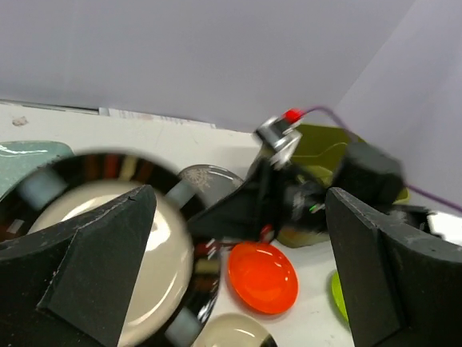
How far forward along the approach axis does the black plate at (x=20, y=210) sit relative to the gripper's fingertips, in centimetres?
Around 5.9 centimetres.
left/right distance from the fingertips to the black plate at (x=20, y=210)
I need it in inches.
Left: 8.0 inches.
